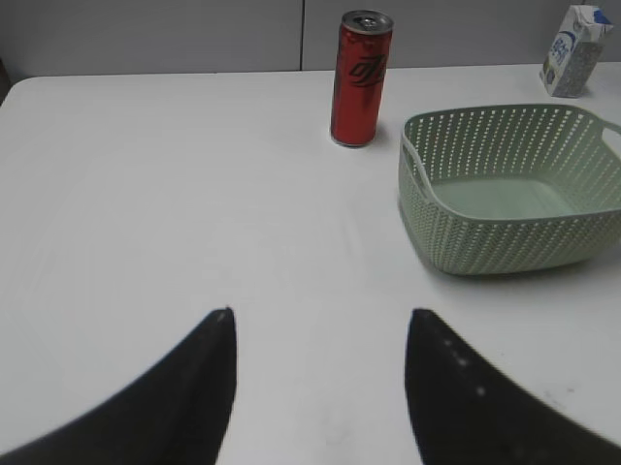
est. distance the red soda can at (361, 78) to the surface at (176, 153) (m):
0.215
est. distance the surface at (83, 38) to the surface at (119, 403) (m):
0.631
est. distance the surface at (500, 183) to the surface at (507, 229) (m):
0.168
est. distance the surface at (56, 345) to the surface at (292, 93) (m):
0.396
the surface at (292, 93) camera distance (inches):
24.2
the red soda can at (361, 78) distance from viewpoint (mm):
495
